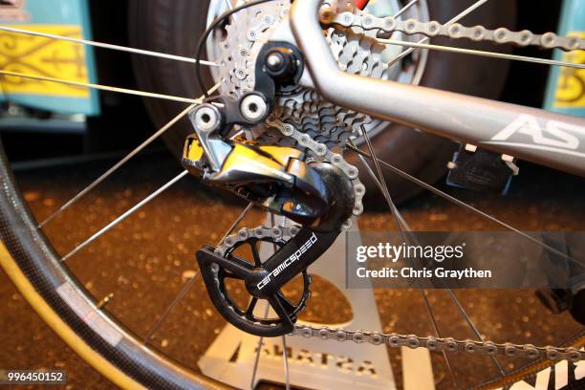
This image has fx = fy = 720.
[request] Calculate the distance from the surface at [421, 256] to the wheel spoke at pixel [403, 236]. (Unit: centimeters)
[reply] They're about 2.1 cm apart.
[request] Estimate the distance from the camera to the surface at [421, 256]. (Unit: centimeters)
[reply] Around 56.0 cm.
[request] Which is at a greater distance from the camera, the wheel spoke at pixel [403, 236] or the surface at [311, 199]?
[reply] Farther: the wheel spoke at pixel [403, 236]
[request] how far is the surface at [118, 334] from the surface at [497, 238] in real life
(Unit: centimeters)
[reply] Around 31.8 cm, point to point.
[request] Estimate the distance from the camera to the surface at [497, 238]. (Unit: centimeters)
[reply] The depth is 58.9 cm.
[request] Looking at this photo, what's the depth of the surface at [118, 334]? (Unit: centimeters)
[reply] About 58.4 cm.
